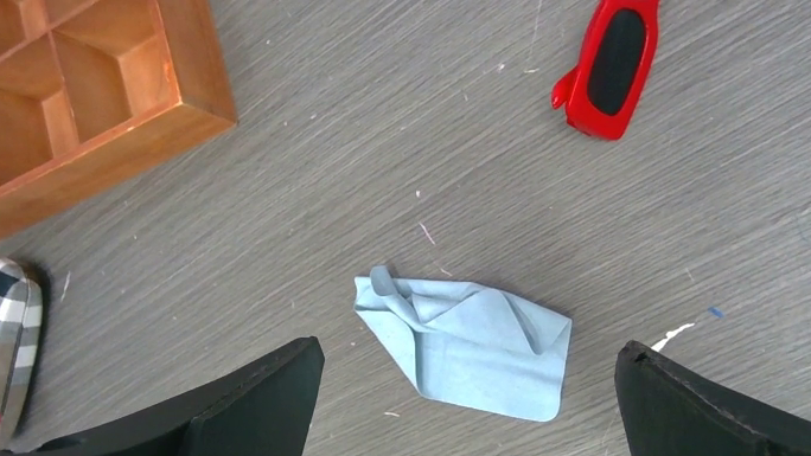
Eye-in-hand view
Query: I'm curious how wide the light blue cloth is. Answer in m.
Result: 0.072
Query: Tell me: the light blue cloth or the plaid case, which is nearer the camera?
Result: light blue cloth
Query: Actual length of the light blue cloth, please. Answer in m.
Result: 0.121
